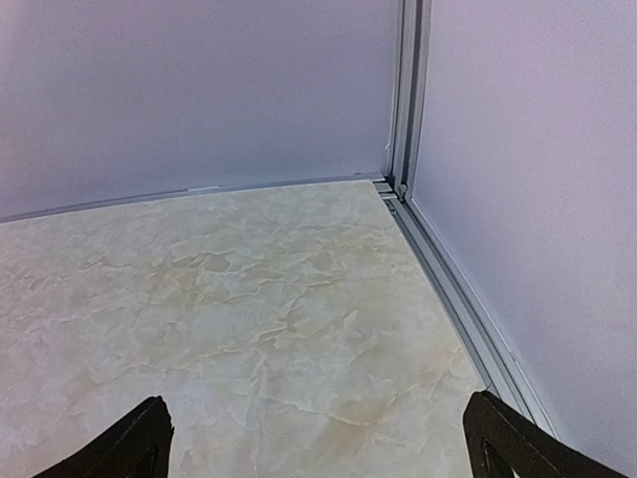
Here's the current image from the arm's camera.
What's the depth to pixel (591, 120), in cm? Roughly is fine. Depth: 17 centimeters.
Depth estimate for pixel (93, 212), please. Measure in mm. Roughly 397 millimeters from the viewpoint.
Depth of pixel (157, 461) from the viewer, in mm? The depth is 81 millimeters.
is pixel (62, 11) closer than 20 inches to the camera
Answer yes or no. Yes.
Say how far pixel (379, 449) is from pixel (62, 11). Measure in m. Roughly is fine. Roughly 0.53 meters.
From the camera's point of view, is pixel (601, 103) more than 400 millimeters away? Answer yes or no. No.
